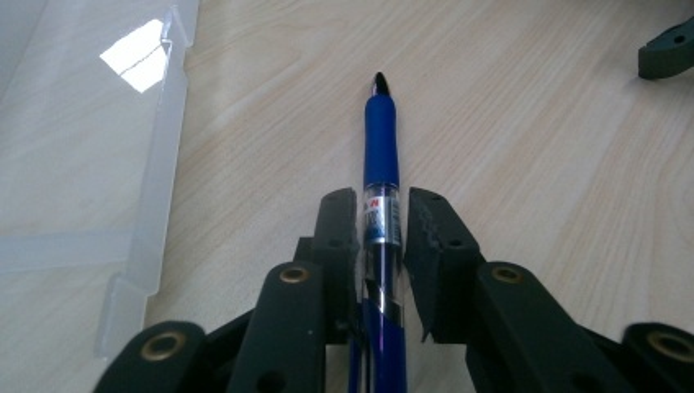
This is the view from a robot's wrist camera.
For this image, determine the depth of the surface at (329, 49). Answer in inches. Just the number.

6.2

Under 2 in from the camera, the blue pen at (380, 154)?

No

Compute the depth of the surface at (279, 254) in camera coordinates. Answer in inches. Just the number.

4.4

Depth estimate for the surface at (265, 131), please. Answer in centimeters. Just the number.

13.4

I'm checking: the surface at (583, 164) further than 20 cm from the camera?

No

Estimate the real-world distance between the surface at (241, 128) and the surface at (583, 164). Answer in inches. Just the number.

5.1

